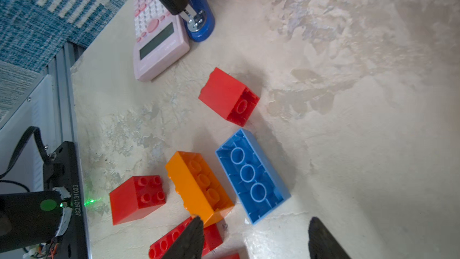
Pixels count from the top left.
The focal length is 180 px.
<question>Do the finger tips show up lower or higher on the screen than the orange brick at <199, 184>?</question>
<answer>lower</answer>
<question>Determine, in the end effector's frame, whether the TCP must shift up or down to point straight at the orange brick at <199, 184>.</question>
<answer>down</answer>
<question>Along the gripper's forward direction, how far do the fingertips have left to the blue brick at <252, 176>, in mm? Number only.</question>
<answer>58</answer>
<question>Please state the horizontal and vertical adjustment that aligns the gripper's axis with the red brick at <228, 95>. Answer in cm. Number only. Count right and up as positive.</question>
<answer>-2.4, 4.0</answer>
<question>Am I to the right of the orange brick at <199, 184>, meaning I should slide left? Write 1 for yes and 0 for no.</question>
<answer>1</answer>
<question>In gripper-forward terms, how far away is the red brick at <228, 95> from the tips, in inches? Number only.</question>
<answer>3.5</answer>
